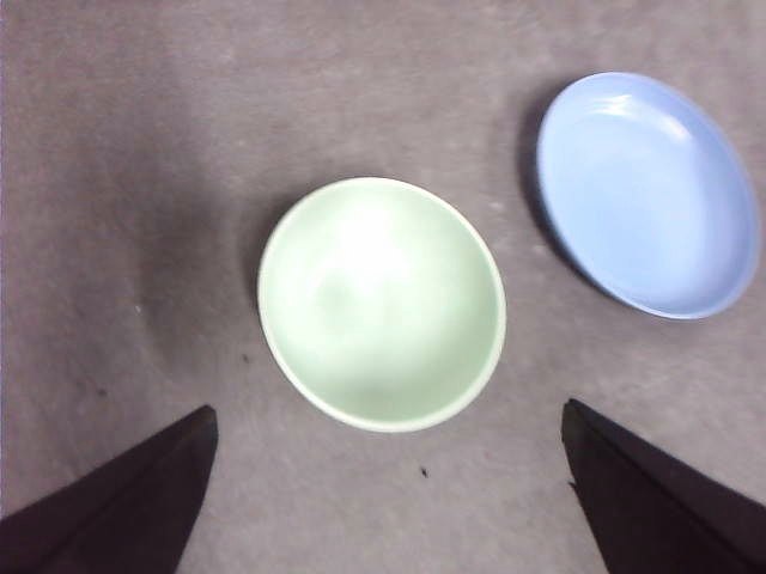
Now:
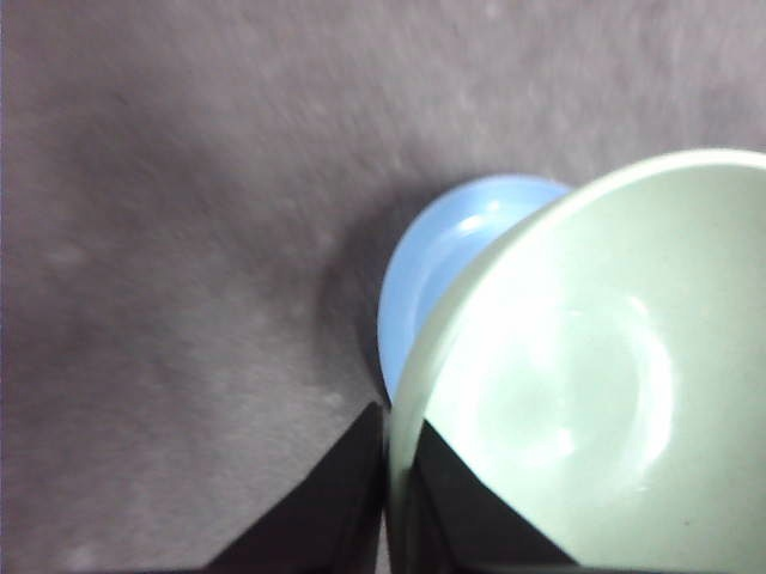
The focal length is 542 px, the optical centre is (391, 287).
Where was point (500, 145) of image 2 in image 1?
[625, 59]
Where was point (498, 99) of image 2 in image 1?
[624, 27]
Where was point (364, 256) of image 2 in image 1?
[524, 116]
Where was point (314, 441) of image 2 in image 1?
[486, 231]
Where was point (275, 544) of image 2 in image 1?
on the gripper
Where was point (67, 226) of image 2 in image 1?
[335, 57]
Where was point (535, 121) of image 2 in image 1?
[651, 47]
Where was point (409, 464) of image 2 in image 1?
on the gripper
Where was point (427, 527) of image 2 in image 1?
on the gripper
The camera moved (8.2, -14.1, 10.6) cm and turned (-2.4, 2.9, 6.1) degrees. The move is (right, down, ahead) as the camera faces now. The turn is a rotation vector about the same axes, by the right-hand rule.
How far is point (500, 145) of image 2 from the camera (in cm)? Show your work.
Match in image 1: (625, 59)
Lens distortion: small
Without the rotation = (625, 59) rotated by (2.4, -2.9, -6.1) degrees = (571, 14)
Disparity in y = 14 - 145 = -131 px
Pixels from centre = 14 - 287 = -273 px
Depth = (focal length * move down - pixels from centre * move ahead) / disparity = (542 * (-14.1) - (-273) * 10.6) / (-131) = (-7642.2 - (-2893.8)) / (-131) = -4748.4 / (-131) = 36.2 cm
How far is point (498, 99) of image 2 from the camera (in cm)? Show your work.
Match in image 1: (624, 27)
Lens distortion: small
Without the rotation = (624, 27) rotated by (2.4, -2.9, -6.1) degrees = (567, -18)
Disparity in y = -18 - 99 = -117 px
Pixels from centre = -18 - 287 = -305 px
Depth = (focal length * move down - pixels from centre * move ahead) / disparity = (542 * (-14.1) - (-305) * 10.6) / (-117) = (-7642.2 - (-3233)) / (-117) = -4409.2 / (-117) = 37.7 cm
